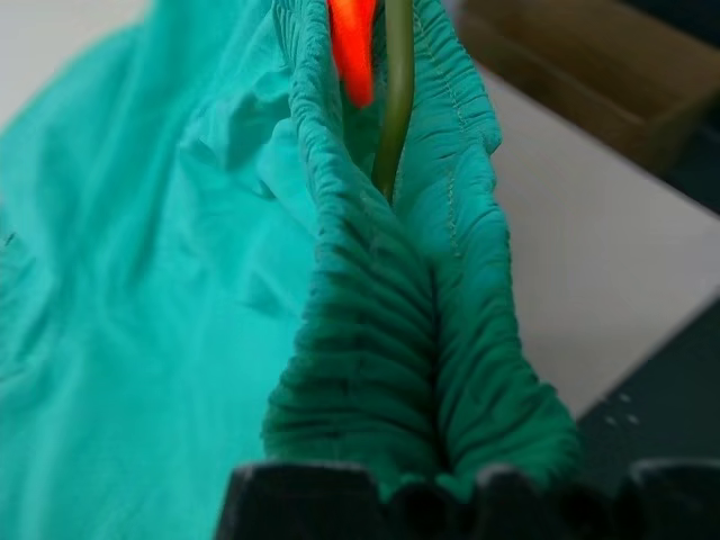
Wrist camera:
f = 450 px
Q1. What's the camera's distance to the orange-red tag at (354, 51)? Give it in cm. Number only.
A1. 12.2

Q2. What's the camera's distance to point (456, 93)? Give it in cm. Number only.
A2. 12.3

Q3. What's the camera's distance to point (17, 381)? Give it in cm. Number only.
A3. 17.2

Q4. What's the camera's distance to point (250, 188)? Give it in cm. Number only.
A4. 18.5

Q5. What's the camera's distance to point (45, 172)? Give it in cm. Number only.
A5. 20.0

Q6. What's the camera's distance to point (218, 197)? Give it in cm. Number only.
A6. 18.9

